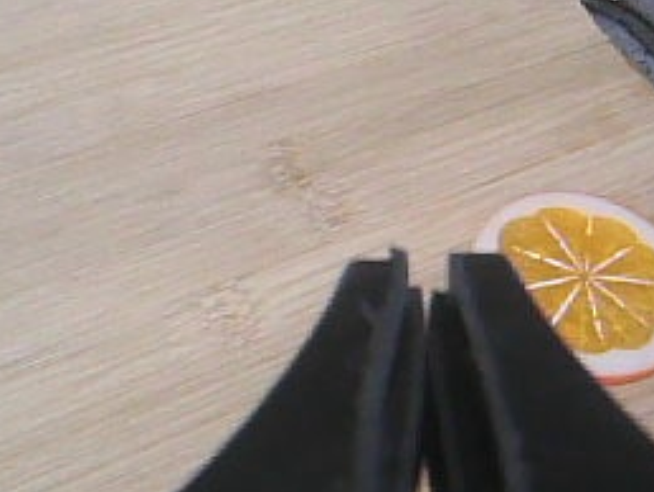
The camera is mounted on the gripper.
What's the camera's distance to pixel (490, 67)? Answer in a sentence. The range from the camera to pixel (490, 67) is 368 mm.
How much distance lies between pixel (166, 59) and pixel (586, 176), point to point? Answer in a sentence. A string stretched from pixel (166, 59) to pixel (586, 176) would measure 127 mm.
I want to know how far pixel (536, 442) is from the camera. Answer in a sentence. In camera coordinates, pixel (536, 442) has a depth of 87 mm.
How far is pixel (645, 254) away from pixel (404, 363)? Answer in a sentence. Going straight from pixel (645, 254) to pixel (404, 363) covers 225 mm.
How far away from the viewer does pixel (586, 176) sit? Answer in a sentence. Pixel (586, 176) sits 342 mm from the camera.
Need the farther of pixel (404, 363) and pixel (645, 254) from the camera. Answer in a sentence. Of pixel (404, 363) and pixel (645, 254), the one sitting further away is pixel (645, 254).
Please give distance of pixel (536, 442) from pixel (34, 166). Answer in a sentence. The 3D distance between pixel (536, 442) and pixel (34, 166) comes to 270 mm.
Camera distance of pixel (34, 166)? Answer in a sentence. Pixel (34, 166) lies at roughly 339 mm from the camera.
